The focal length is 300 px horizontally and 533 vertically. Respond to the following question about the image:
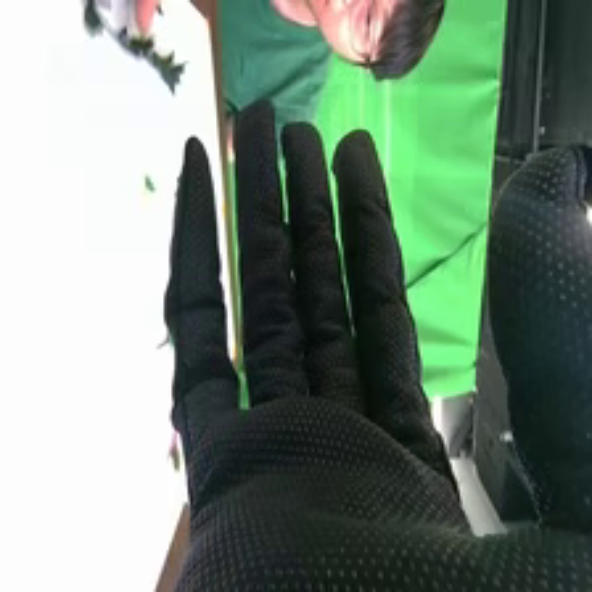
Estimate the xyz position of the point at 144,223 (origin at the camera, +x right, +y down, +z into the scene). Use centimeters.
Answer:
(-12.2, -3.1, 23.4)

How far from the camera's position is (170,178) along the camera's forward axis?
277mm

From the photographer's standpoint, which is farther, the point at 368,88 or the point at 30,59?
the point at 368,88

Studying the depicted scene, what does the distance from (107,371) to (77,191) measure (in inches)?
2.56

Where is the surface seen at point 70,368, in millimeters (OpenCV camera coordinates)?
(-128, 24, 165)

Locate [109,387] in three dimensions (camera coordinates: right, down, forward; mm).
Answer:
(-124, 34, 194)

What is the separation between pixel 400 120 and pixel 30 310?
1.01m

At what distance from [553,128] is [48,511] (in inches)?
76.91

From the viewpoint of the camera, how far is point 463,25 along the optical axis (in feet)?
3.09

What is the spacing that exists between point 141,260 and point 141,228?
1.4 centimetres

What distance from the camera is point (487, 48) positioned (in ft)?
3.11

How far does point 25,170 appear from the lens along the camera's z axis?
0.468ft

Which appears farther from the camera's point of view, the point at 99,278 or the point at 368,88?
the point at 368,88

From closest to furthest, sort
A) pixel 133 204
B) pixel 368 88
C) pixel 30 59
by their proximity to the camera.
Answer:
pixel 30 59
pixel 133 204
pixel 368 88

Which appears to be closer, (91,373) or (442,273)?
(91,373)

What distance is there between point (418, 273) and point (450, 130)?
0.938ft

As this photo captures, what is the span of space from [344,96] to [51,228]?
0.93 metres

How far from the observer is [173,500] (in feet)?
0.86

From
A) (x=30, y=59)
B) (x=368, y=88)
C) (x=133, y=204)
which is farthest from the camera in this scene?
(x=368, y=88)

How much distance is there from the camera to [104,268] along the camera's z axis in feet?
0.63

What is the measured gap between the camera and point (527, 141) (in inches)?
58.52

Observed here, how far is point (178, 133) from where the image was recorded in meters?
0.30

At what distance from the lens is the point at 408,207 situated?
103.0cm
